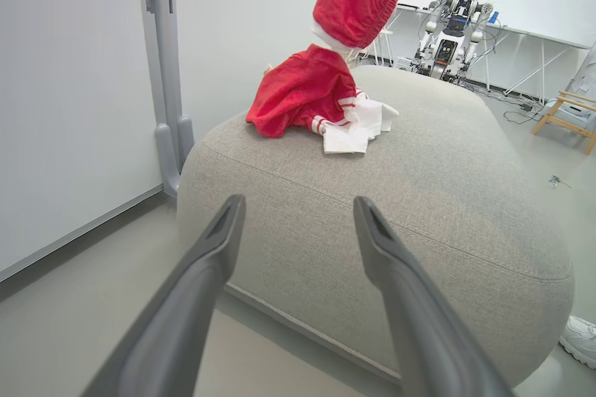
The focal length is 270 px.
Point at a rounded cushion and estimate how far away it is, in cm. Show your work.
Location: (379, 182)
Edge pixels: (217, 126), (572, 308)
Size in the image = √((572 - 217)² + (308 - 126)²) = 399 px
Actual size ≈ 50.2 cm
Distance from the camera = focal length × actual size / size in the image = 270 × 50.2 / 399 = 34.0 cm
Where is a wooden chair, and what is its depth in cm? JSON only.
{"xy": [578, 112], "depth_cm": 213.1}
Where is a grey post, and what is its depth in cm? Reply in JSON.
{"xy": [167, 82], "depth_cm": 60.7}
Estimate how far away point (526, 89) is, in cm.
286.5
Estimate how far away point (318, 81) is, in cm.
35.6
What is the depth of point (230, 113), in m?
0.845
